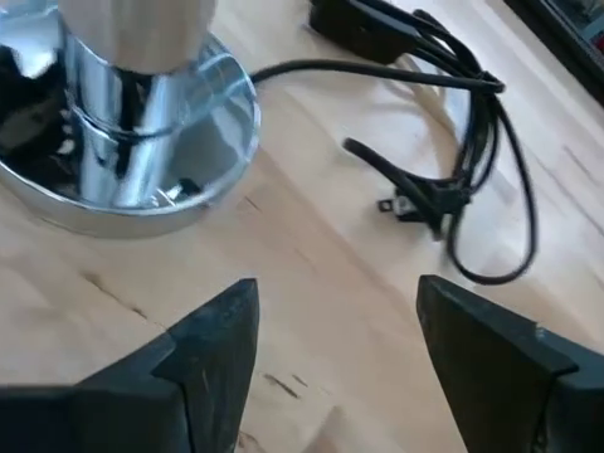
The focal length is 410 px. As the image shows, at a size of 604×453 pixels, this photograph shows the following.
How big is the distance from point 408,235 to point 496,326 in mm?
126

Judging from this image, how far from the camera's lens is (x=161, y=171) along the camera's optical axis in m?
0.142

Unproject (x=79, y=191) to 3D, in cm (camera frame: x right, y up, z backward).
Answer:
(-7.0, 1.1, -12.9)

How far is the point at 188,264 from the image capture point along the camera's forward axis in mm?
149

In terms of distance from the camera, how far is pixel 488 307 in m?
0.080

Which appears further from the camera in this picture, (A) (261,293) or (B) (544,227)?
(B) (544,227)

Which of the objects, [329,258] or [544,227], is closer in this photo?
[329,258]

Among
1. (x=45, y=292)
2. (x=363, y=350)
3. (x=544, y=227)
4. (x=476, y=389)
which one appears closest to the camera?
(x=476, y=389)

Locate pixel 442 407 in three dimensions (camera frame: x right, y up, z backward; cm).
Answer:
(5.9, -7.6, -16.9)

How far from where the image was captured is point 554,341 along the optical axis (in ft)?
0.217

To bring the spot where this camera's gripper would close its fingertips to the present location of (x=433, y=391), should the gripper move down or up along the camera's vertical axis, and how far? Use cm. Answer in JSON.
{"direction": "down", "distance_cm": 5.1}

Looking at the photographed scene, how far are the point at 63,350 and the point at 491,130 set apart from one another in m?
0.244

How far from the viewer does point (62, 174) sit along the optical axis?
0.422 feet

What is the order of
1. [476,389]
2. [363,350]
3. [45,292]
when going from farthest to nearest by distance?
1. [363,350]
2. [45,292]
3. [476,389]

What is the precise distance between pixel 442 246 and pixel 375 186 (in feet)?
0.149

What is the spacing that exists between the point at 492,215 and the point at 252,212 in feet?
0.472

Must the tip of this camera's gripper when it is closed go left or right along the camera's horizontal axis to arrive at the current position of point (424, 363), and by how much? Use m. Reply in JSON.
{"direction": "right", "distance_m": 0.040}

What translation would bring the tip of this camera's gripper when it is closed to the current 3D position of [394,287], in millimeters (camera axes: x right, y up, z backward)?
(29, -9, -74)

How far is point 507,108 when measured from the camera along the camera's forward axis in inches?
11.04

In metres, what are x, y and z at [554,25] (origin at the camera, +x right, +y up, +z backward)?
(0.221, 0.175, -0.348)

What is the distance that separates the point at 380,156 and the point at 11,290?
15.3 cm

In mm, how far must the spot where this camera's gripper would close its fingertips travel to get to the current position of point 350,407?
67

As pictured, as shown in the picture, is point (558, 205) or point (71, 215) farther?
point (558, 205)

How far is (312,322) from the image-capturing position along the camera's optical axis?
160 mm

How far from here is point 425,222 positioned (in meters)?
0.198

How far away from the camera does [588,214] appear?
273 mm

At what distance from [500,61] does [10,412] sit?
13.76 inches
